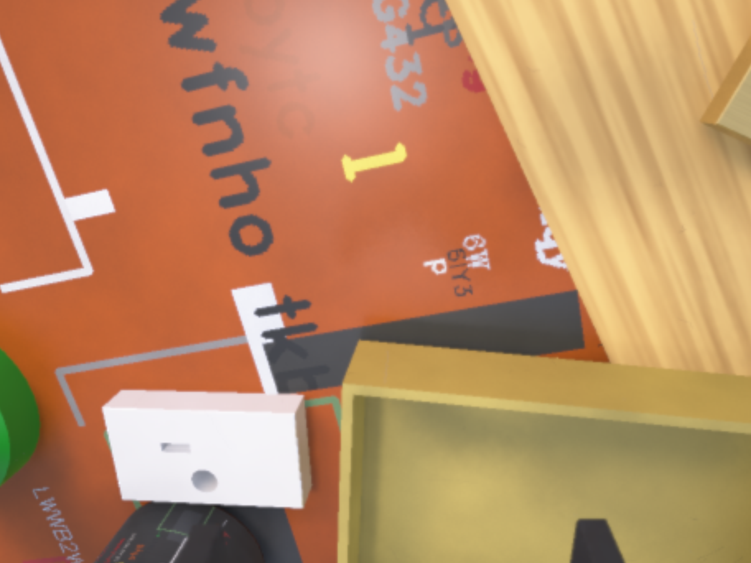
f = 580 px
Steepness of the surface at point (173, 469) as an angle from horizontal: 0°
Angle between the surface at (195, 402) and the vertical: 1°
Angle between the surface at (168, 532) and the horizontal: 90°
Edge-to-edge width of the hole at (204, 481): 0.012 m
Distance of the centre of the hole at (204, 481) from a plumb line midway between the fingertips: 0.119 m
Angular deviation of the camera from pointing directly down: 20°
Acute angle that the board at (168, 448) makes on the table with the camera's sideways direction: 2°
